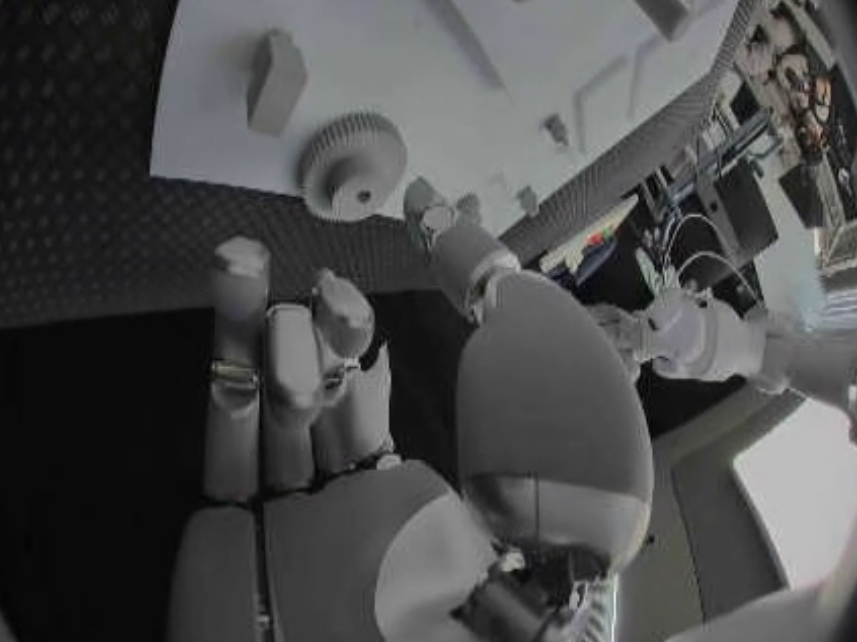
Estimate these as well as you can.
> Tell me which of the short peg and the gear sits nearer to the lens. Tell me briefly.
The short peg sits closer.
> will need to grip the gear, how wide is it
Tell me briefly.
I'd say 5.6 centimeters.
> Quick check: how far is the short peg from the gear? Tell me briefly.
Straight line: 6.0 centimeters.
